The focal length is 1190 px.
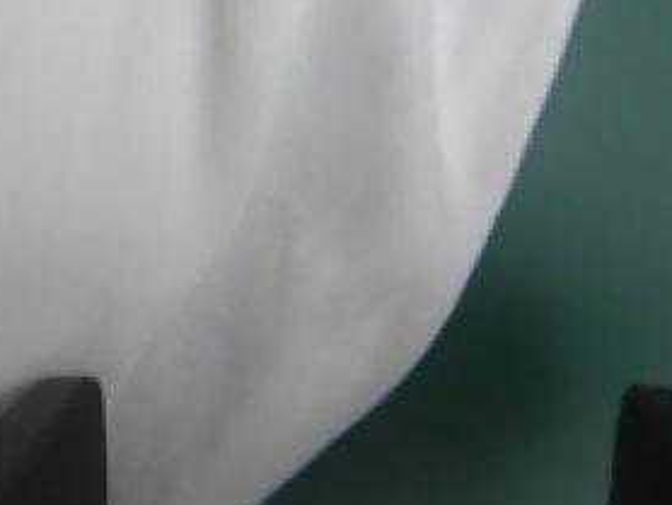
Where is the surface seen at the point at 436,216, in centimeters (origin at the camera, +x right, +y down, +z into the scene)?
(1.1, -0.4, 13.5)

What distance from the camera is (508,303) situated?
0.471 ft

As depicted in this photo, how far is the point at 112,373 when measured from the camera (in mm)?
137

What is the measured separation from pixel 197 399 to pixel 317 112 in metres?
0.036

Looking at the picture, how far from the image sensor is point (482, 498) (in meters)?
0.147

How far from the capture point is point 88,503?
0.116m

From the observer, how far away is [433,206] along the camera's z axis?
0.442 ft

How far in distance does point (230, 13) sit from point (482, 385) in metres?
0.053

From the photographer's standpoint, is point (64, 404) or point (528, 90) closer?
point (64, 404)

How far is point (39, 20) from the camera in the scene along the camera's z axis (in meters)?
0.130

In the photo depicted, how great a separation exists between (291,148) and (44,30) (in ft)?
0.098

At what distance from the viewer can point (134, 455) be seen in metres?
0.140

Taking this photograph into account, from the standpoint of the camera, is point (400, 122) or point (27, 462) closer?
point (27, 462)

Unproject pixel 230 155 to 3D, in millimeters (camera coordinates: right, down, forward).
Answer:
(-12, -11, 132)

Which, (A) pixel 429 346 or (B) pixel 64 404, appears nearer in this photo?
(B) pixel 64 404

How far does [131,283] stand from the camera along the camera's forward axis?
0.135m

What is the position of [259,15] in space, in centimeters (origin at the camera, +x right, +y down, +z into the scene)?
(-0.9, -2.6, 13.2)

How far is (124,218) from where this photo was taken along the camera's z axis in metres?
0.133

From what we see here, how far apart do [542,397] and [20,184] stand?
6.6cm

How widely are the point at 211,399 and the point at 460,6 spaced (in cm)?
5.3

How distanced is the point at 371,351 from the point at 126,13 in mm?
47
